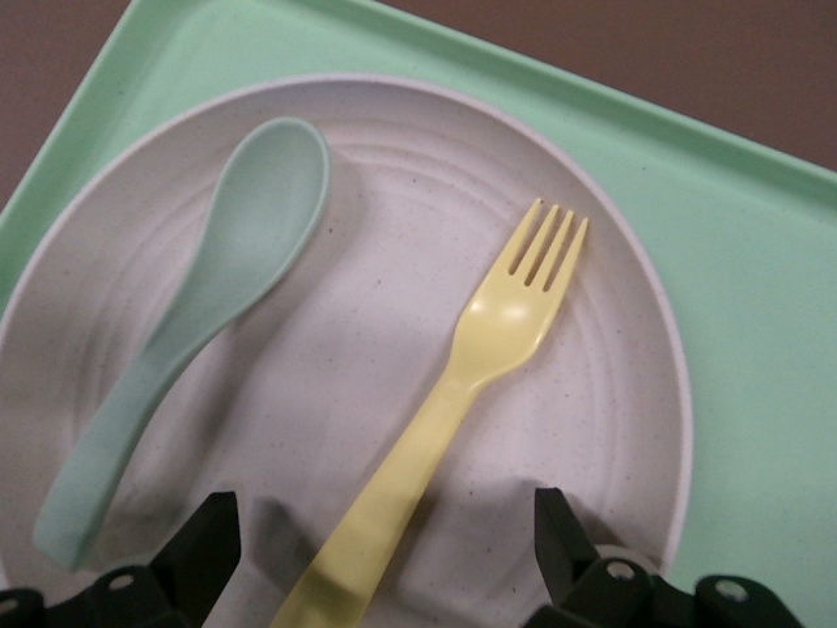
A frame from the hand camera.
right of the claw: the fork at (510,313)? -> Yes.
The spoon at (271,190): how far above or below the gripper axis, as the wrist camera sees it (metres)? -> 0.100 up
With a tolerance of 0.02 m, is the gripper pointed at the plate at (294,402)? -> No.
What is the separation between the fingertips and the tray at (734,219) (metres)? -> 0.145
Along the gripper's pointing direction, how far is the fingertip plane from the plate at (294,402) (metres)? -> 0.006
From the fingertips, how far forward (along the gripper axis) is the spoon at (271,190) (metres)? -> 0.013
